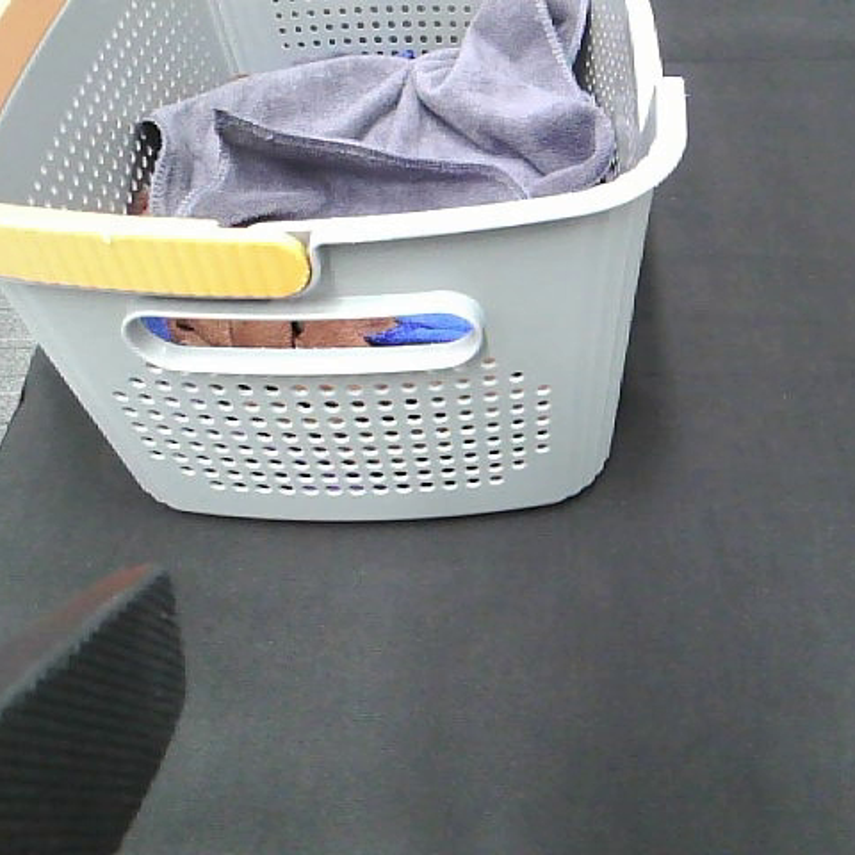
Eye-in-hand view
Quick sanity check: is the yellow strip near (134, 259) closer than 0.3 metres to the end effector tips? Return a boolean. true
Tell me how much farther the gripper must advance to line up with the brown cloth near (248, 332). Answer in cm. 30.1 centimetres
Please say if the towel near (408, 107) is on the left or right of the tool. left
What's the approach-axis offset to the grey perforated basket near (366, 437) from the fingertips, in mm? 223 millimetres
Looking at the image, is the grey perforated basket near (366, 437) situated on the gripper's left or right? left
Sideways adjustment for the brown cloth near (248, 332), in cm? 12.5 centimetres to the left
